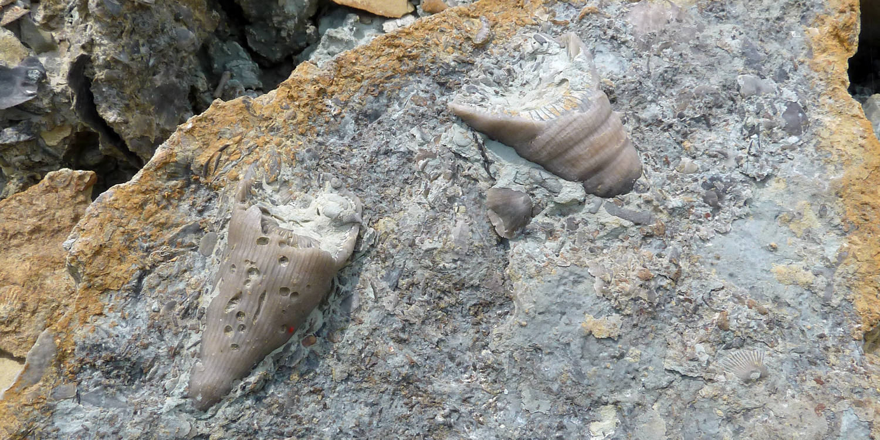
What's the depth of the small fossil fragment @ (270, 283) in this frame, in inches? Answer in a sentence. Relative to the camera, the small fossil fragment @ (270, 283) sits at a depth of 4.9 inches.
What's the 3D distance the small fossil fragment @ (270, 283) to the surface at (394, 119), in inches? Answer in a sentence. A straight line from the small fossil fragment @ (270, 283) to the surface at (394, 119) would be 1.8 inches long.
is the surface at (117, 278) behind the surface at (54, 155) depth-wise
(Y/N) N.
